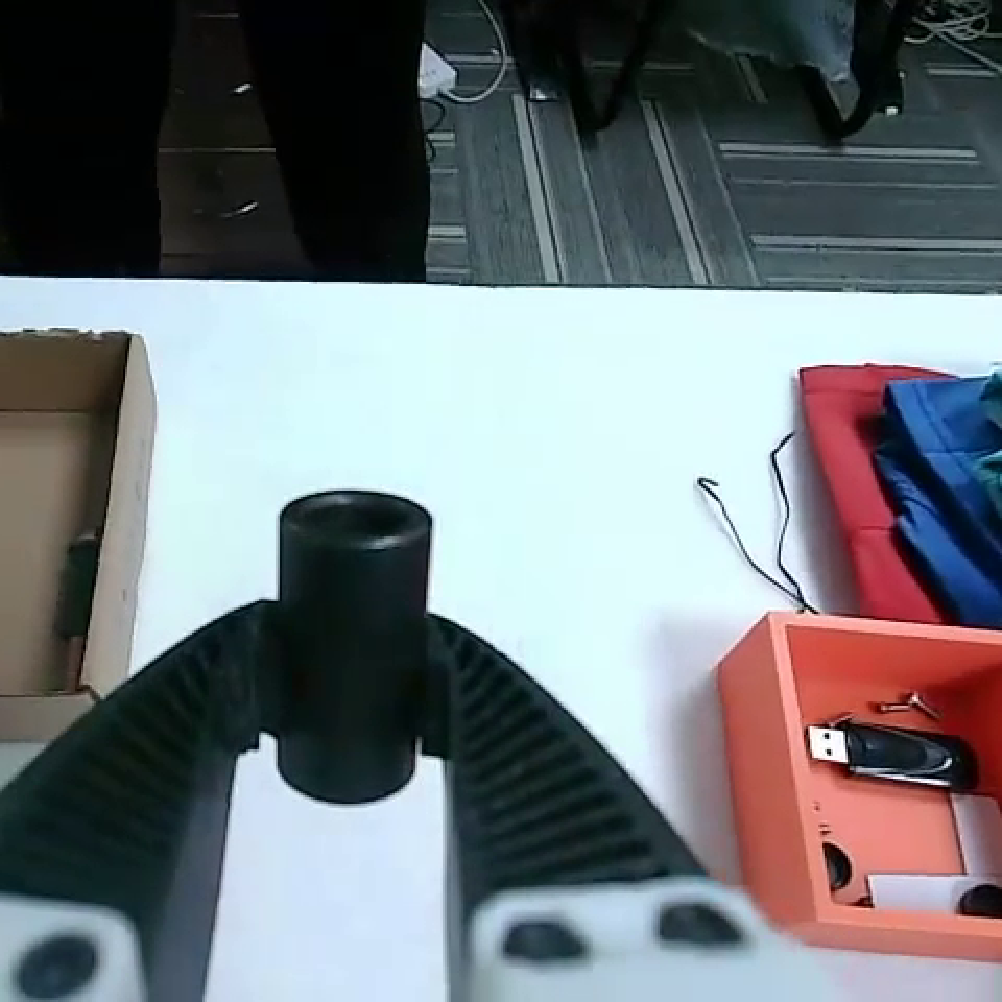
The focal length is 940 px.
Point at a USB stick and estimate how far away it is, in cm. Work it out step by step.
Pixel: (886, 748)
Endpoints: (886, 778), (895, 726)
Apparent span = √((895 − 886)² + (778 − 726)²) = 53 px
True span ≈ 1.9 cm
Depth = focal length × true span ÷ apparent span = 940 × 1.9 ÷ 53 = 33.7 cm
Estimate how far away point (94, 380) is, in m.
0.395
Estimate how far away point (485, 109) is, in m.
1.515
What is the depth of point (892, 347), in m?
0.451
